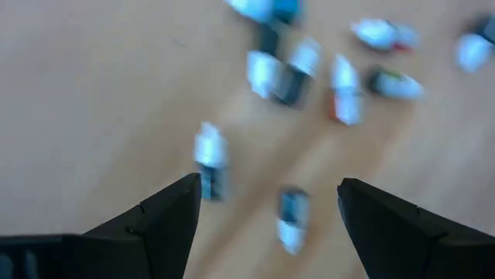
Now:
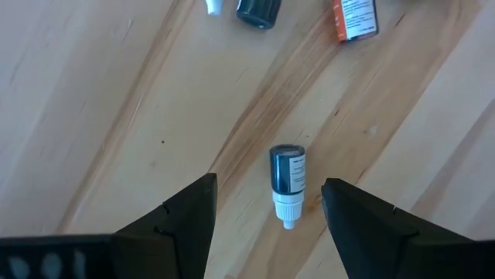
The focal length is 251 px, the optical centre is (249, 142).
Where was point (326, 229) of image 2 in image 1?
[313, 250]
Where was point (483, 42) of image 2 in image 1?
[415, 129]
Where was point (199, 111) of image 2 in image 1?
[238, 157]
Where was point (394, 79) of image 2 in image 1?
[364, 146]
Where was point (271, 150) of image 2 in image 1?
[284, 188]
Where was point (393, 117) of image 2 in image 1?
[362, 171]
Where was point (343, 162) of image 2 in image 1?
[329, 200]
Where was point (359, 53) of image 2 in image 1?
[345, 128]
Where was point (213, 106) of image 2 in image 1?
[248, 154]
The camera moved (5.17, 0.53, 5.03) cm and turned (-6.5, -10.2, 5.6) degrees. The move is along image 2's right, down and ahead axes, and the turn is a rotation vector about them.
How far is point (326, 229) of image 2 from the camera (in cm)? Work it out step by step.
Same point in image 1: (313, 250)
Lens distortion: small
With the camera's turn undone = (313, 250) rotated by (6.5, 10.2, -5.6) degrees = (369, 215)
Disparity in x = 369 - 326 = 43 px
Pixels from centre = 369 - 249 = 120 px
Depth = (focal length * move right - pixels from centre * move ahead) / disparity = (251 * 5.17 - 120 * 5.03) / 43 = (1297.67 - 603.6) / 43 = 694.07 / 43 = 16.1 cm
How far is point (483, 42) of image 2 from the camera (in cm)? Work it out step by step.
Same point in image 1: (415, 129)
Lens distortion: small
With the camera's turn undone = (415, 129) rotated by (6.5, 10.2, -5.6) degrees = (489, 74)
Disparity in y = 74 - 42 = 32 px
Pixels from centre = 74 - 142 = -68 px
Depth = (focal length * move down - pixels from centre * move ahead) / disparity = (251 * 0.53 - (-68) * 5.03) / 32 = (133.03 - (-342.04)) / 32 = 475.07 / 32 = 14.8 cm
